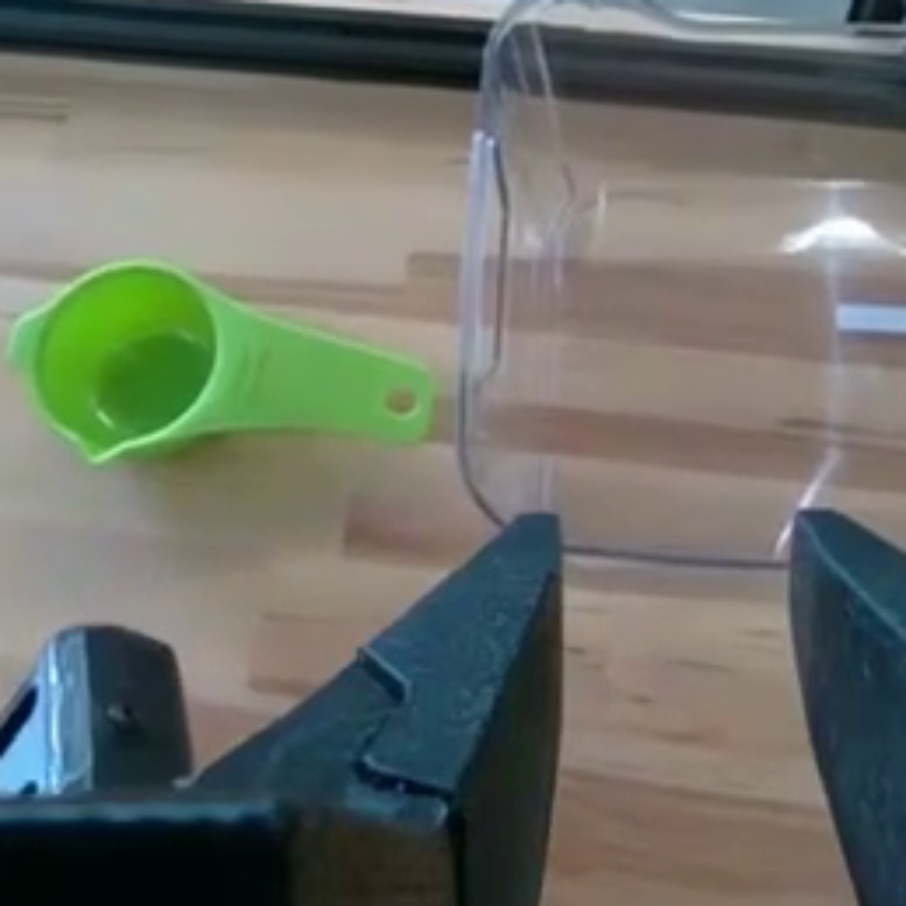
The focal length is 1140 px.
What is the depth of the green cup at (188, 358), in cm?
37.5
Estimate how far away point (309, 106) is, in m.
0.443
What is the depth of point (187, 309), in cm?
39.3
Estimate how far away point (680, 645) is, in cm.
37.0
